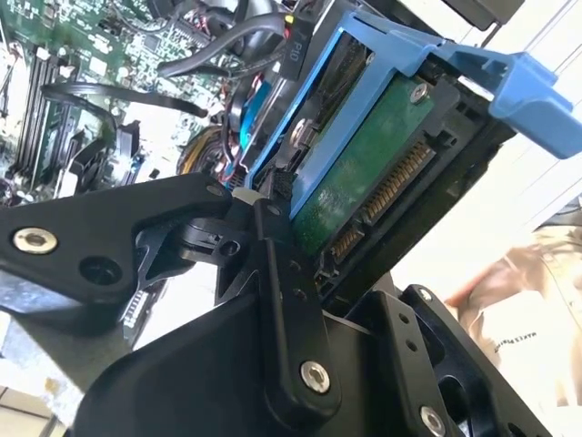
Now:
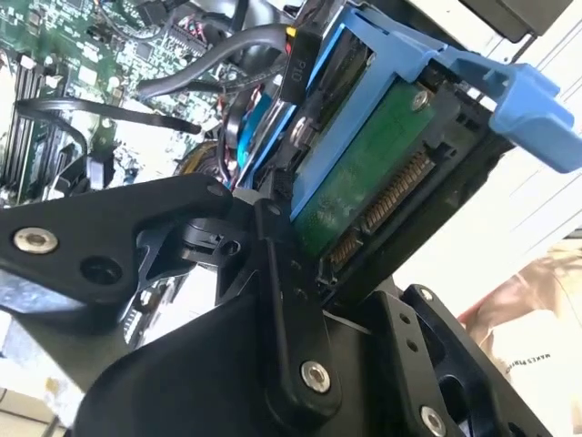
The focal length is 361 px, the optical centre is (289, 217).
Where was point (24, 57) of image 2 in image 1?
[39, 49]
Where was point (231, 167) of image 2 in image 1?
[234, 152]
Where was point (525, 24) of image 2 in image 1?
[490, 14]
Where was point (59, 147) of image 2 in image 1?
[70, 135]
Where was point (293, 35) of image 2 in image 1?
[291, 21]
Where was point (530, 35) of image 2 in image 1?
[496, 24]
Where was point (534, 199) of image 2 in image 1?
[518, 183]
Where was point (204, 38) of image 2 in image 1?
[207, 31]
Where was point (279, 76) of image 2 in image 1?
[278, 63]
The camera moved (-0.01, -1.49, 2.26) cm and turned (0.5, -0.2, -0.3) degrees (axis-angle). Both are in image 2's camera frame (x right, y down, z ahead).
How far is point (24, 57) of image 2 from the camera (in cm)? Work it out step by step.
Match in image 1: (39, 49)
Lens distortion: small
Corrected for the turn = (39, 49) rotated by (-0.5, 0.2, 0.3) degrees = (43, 52)
Disparity in x = 43 − 24 = 19 px
Pixels from centre = 43 − 289 = -246 px
Depth = (focal length × move right − pixels from centre × move ahead) / disparity = (361 × (-0.01) − (-246) × 2.26) / 19 = (-3.61 − (-555.96)) / 19 = 552.35 / 19 = 29.1 cm
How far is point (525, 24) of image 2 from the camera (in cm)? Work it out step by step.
Match in image 1: (490, 14)
Lens distortion: small
Corrected for the turn = (490, 14) rotated by (-0.5, 0.2, 0.3) degrees = (492, 19)
Disparity in x = 492 − 525 = -33 px
Pixels from centre = 492 − 289 = 203 px
Depth = (focal length × move right − pixels from centre × move ahead) / disparity = (361 × (-0.01) − 203 × 2.26) / (-33) = (-3.61 − 458.78) / (-33) = -462.39 / (-33) = 14.0 cm
